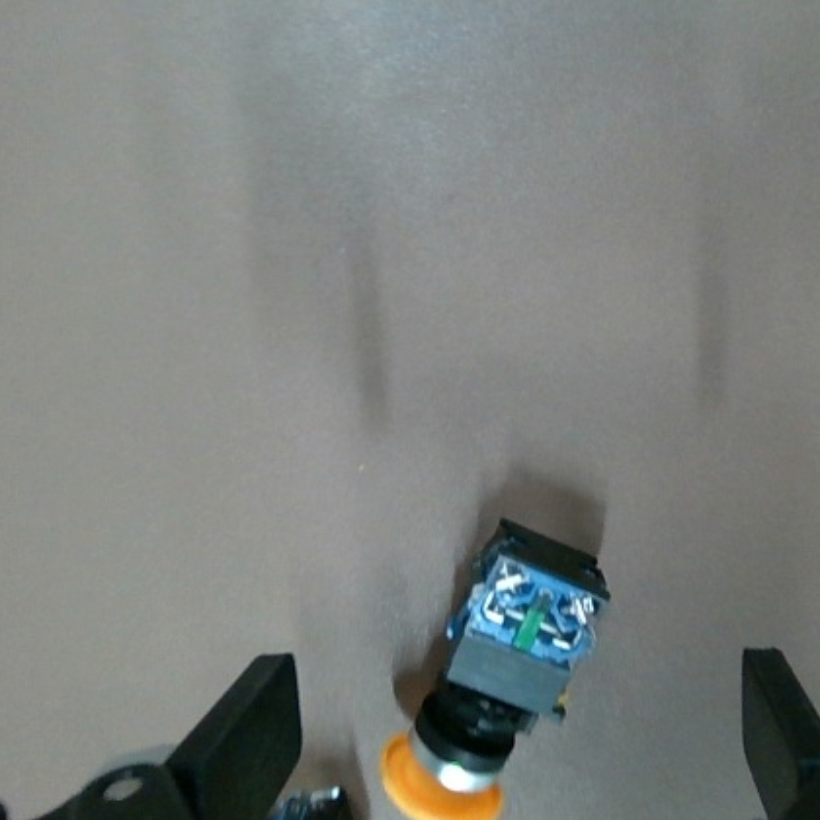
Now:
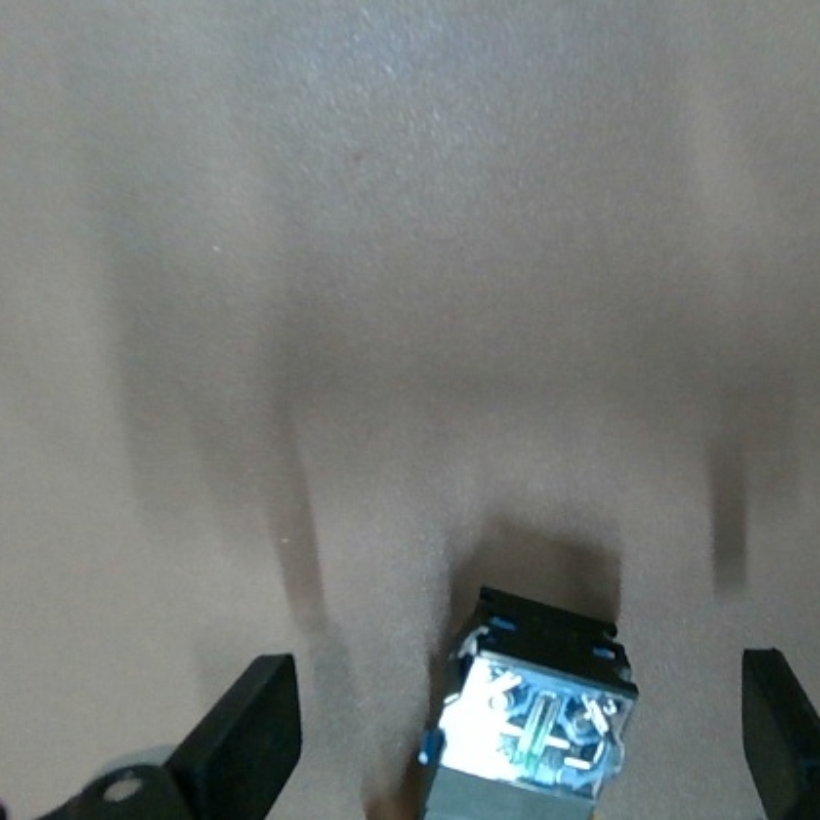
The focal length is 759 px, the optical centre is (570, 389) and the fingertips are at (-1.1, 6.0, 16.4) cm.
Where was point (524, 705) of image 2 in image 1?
[528, 597]
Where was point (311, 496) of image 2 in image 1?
[383, 439]
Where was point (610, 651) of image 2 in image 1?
[592, 572]
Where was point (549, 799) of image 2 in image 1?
[538, 667]
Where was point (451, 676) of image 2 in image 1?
[476, 575]
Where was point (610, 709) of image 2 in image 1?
[589, 608]
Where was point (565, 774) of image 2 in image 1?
[551, 651]
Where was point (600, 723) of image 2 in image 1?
[580, 617]
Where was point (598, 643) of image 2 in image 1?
[584, 565]
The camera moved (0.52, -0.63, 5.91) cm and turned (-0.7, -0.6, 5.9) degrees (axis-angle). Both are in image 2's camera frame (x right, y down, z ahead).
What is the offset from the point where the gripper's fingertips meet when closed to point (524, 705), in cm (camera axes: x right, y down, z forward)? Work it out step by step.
Match in image 1: (528, 597)
Lens distortion: small
With the camera's turn undone = (528, 597) rotated by (0.7, 0.6, -5.9) degrees = (557, 590)
Shift in y = 590 − 705 = -115 px
Pixels from centre = 590 − 389 = 201 px
Depth = (focal length × move down − pixels from centre × move ahead) ÷ shift = (759 × (-0.63) − 201 × 5.91) ÷ (-115) = (-478.17 − 1187.91) ÷ (-115) = -1666.08 ÷ (-115) = 14.5 cm
Right of the camera = (x − centre x) × depth ÷ focal length = (524 − 570) × 14.5 ÷ 759 = -0.9 cm
Down from the camera = (y − centre y) × depth ÷ focal length = (705 − 389) × 14.5 ÷ 759 = 6.0 cm
From the fingertips = (right, down, depth) − fingertips = (-0.9, 6.0, 14.5) − (-1.1, 6.0, 16.4) = (0.2, 0.0, -1.9) cm
If I closed now, would that point be between the fingertips? yes
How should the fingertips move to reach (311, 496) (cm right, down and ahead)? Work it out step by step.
Match in image 1: (383, 439)
Lens distortion: small
With the camera's turn undone = (383, 439) rotated by (0.7, 0.6, -5.9) degrees = (397, 448)
Shift in x = 397 − 311 = 86 px
Pixels from centre = 397 − 570 = -173 px
Depth = (focal length × move right − pixels from centre × move ahead) ÷ shift = (759 × 0.52 − (-173) × 5.91) ÷ 86 = (394.68 − (-1022.43)) ÷ 86 = 1417.11 ÷ 86 = 16.5 cm
Right of the camera = (x − centre x) × depth ÷ focal length = (311 − 570) × 16.5 ÷ 759 = -5.6 cm
Down from the camera = (y − centre y) × depth ÷ focal length = (496 − 389) × 16.5 ÷ 759 = 2.3 cm
From the fingertips = (right, down, depth) − fingertips = (-5.6, 2.3, 16.5) − (-1.1, 6.0, 16.4) = (-4.5, -3.7, 0.1) cm
If I closed now, would that point be between the fingertips? no
